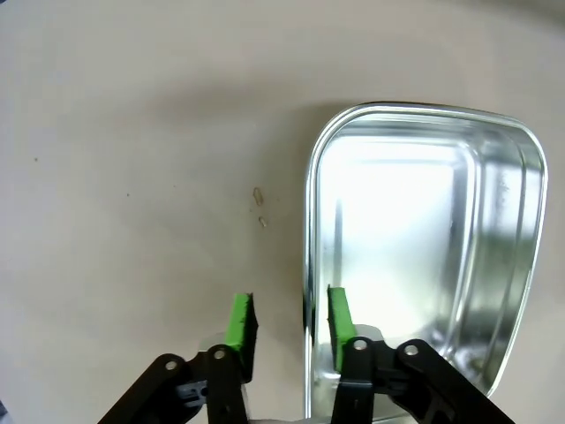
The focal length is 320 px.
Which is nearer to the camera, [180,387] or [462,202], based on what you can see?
[180,387]

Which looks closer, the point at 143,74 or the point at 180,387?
the point at 180,387

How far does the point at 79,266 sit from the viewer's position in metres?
0.175

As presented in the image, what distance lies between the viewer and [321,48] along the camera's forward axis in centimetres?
15.6

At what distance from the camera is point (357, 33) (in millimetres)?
155

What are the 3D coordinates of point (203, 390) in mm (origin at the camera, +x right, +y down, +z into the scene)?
(-26, 57, 93)

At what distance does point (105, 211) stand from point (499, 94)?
0.258m

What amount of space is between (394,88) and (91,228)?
194 millimetres

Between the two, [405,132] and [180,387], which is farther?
[405,132]

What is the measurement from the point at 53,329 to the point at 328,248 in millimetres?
206

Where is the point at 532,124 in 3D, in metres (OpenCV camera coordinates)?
(0.178, -0.066, 0.172)

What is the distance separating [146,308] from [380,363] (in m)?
0.147

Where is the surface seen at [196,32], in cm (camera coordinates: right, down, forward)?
(-4.7, -10.0, 15.0)

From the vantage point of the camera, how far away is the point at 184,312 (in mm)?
185

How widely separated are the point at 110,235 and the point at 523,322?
321mm

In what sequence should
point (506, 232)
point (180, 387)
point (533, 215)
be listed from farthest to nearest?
1. point (506, 232)
2. point (533, 215)
3. point (180, 387)

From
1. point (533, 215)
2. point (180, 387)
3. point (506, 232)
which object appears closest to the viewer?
point (180, 387)

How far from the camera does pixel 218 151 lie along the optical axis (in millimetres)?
165

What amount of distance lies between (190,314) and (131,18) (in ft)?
0.590

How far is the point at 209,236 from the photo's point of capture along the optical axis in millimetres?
176

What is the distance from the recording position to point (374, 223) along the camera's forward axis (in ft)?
0.586

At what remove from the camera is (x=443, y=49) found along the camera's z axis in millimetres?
159

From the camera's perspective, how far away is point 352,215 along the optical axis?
0.581ft
